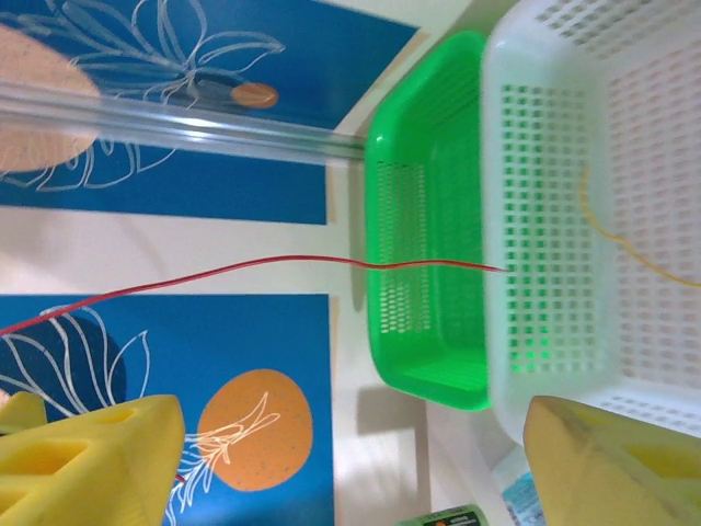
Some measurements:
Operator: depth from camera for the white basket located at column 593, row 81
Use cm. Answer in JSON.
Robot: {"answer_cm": 37.1}
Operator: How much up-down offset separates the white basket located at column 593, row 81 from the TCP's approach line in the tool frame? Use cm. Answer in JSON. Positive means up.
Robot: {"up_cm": 4.7}
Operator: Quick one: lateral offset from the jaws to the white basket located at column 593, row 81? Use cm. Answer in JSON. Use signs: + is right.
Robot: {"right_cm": 20.8}
